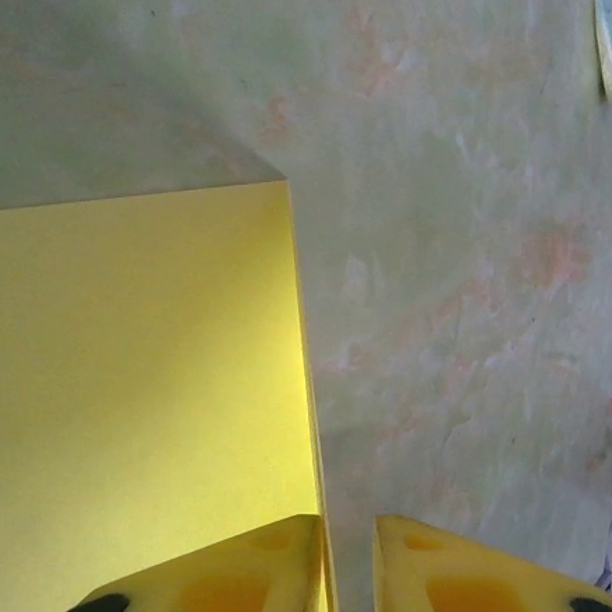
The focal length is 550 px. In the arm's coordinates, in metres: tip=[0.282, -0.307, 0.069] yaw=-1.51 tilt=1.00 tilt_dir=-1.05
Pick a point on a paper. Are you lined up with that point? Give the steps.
Paper: pixel (102, 420)
Where the gripper would land, going straight down: (163, 446)
Gap right in the picture ≈ -0.014 m
Gap up in the picture ≈ 0.009 m
Picture right, in the arm's axes = (cos(yaw), sin(yaw)) = (cos(-1.51), sin(-1.51)) = (0.061, -0.998)
Picture up, in the arm's axes = (-sin(yaw), cos(yaw)) = (0.998, 0.061)
Move = gap right × picture right + gap up × picture up = -0.014 × (0.061, -0.998) + 0.009 × (0.998, 0.061) = (0.008, 0.015) m
Target = tip + move = (0.282, -0.307) + (0.008, 0.015) = (0.290, -0.292) m
Length of the move = √(0.008² + 0.015²) = 0.017 m
Lined up (within 0.02 m)? 0.017 < 0.02, so yes
